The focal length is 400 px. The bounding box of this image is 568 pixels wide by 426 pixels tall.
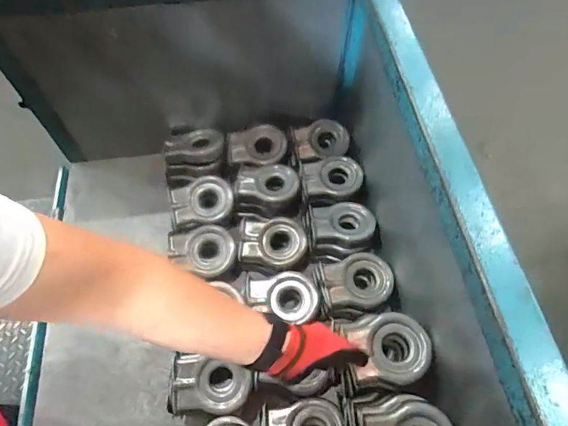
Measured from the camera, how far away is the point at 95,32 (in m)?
0.628

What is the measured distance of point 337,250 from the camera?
2.506 feet

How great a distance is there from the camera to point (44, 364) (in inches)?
27.03

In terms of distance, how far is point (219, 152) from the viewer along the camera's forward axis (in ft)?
2.772

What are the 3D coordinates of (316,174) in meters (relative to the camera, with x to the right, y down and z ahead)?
(0.065, -0.077, 0.809)

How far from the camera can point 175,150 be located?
82.9 cm

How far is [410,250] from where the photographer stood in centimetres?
71.8

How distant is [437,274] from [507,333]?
1.070 ft

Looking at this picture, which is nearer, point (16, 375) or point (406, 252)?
point (406, 252)

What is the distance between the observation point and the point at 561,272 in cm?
176.6

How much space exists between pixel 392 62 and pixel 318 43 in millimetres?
249

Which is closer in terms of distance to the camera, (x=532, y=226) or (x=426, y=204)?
(x=426, y=204)

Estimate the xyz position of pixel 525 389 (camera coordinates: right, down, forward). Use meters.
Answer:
(0.192, 0.140, 0.323)

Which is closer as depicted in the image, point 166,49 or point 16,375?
point 166,49

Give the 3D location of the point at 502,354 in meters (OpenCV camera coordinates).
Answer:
(0.188, 0.122, 0.351)

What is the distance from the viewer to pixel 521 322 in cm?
34.9

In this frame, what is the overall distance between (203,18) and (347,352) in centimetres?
57.6

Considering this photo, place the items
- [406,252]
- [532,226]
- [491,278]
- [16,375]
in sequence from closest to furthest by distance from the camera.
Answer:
[491,278], [406,252], [16,375], [532,226]

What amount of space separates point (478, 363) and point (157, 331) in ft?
1.435

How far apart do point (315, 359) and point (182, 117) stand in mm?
591

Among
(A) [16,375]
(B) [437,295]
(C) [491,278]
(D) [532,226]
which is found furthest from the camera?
(D) [532,226]

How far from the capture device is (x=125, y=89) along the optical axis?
726 millimetres

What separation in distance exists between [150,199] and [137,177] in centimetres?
5.8
